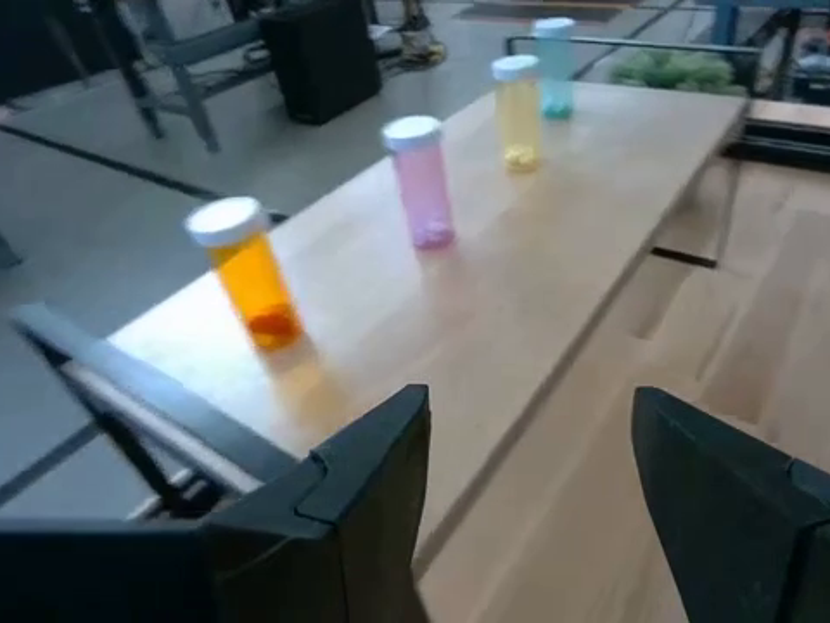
**Would the yellow bottle near (x=512, y=68) need a longer hook than the orange medicine bottle near (x=229, y=224) to pull it in to the camera?**
yes

**If the orange medicine bottle near (x=229, y=224) were pushed directly away from the yellow bottle near (x=512, y=68), would it move to the right or left in the image?**
left

**If a sheet were pulled sideways across the picture so it covered the orange medicine bottle near (x=229, y=224) before the pink bottle near (x=412, y=132), which side would it come from, left or right?**
left

